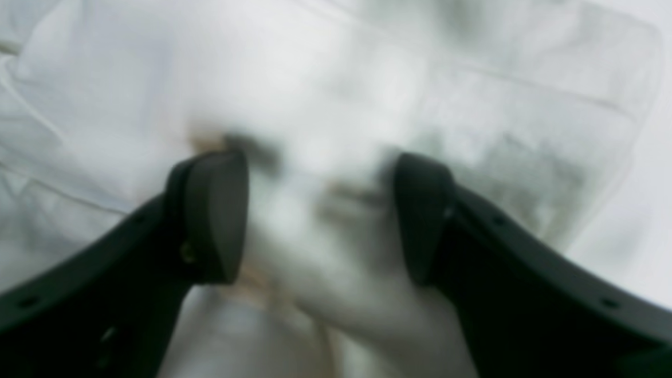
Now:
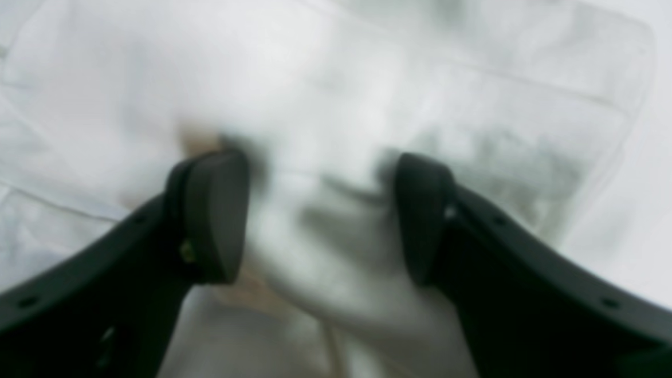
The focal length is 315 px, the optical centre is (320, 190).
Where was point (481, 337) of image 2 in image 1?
on the gripper
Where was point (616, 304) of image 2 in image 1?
on the gripper
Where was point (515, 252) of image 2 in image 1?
on the gripper
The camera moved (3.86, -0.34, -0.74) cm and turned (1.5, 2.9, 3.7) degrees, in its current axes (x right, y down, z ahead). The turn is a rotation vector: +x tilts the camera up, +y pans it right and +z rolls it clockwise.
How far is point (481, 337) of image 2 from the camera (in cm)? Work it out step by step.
Match in image 1: it moves with the camera, so can't triangulate
Estimated depth ≈ 7.4 cm
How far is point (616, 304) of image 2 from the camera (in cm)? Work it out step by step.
Match in image 1: it moves with the camera, so can't triangulate
Estimated depth ≈ 5.2 cm
